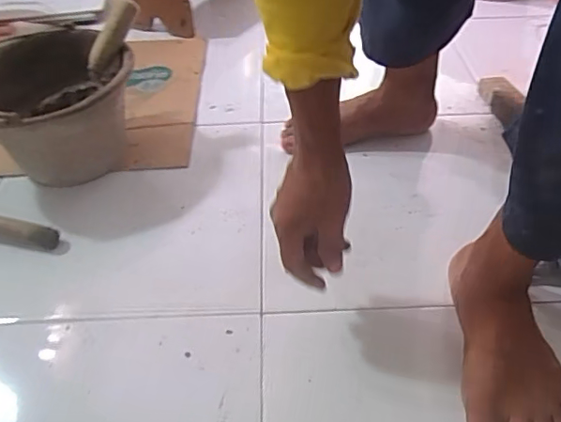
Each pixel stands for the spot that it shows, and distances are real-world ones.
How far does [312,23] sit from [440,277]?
356 millimetres

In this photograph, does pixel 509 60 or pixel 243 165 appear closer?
pixel 243 165

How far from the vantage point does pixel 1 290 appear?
0.643m

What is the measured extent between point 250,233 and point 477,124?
0.465 m

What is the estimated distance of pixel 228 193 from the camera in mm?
763

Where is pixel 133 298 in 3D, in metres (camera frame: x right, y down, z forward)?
(-0.178, 0.106, 0.635)

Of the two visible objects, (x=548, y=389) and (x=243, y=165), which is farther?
(x=243, y=165)

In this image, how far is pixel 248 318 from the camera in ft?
1.963

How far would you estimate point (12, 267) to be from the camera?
26.07 inches

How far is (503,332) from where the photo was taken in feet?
1.639

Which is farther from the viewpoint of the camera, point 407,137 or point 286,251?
point 407,137

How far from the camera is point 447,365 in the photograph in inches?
21.48

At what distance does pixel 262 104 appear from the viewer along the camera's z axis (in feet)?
3.051

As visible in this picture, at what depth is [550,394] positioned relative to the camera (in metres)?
0.487

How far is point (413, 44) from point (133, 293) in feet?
1.609

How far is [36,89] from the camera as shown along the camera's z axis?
2.775ft

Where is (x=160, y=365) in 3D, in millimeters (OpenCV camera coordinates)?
(-126, 162, 550)

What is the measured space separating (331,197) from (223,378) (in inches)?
8.67

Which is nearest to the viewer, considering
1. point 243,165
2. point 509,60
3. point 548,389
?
point 548,389

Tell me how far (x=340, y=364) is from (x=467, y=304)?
14.5 cm

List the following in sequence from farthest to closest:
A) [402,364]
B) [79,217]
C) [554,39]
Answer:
[79,217]
[402,364]
[554,39]

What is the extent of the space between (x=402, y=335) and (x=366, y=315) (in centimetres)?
4.5

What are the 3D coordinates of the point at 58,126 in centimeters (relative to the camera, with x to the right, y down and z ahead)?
(-28.6, -10.8, 67.6)
